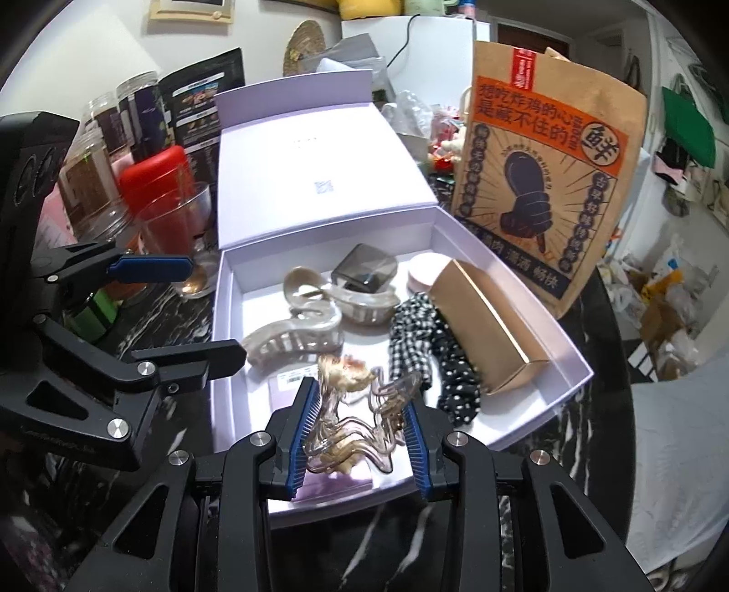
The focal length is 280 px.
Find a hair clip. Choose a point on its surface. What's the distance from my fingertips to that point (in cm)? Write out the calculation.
Where the fingertips would meet: at (361, 388), depth ≈ 12.9 cm
Hair clip: at (365, 309), depth ≈ 21.0 cm
Ahead = object depth - fingertip depth = 21.0 - 12.9 = 8.1 cm
Right of the fingertips ≈ 0.4 cm
Down from the fingertips ≈ -3.8 cm
Straight-line distance = √(ahead² + right² + down²) = √(8.1² + 0.4² + (-3.8)²) = 9.0 cm
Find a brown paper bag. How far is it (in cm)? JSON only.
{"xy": [555, 130], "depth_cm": 14.3}
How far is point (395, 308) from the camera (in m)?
0.218
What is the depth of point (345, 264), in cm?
24.0
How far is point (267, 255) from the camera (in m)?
0.253
